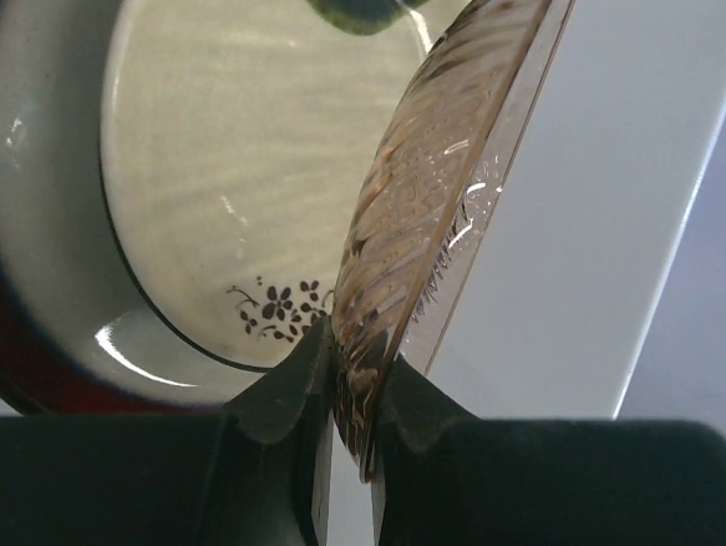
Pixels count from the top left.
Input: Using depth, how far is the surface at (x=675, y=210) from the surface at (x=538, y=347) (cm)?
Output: 9.7 centimetres.
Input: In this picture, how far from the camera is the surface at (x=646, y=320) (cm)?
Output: 24.4 centimetres.
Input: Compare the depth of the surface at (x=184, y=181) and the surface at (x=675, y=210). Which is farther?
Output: The surface at (x=675, y=210).
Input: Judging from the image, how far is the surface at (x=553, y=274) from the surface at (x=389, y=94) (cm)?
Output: 14.9 centimetres.
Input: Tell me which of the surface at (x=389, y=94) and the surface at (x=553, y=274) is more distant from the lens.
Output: The surface at (x=553, y=274).
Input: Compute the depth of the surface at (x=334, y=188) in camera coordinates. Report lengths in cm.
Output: 17.0 centimetres.
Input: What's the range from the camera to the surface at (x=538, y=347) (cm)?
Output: 27.5 centimetres.
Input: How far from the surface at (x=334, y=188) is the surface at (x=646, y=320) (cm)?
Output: 17.7 centimetres.
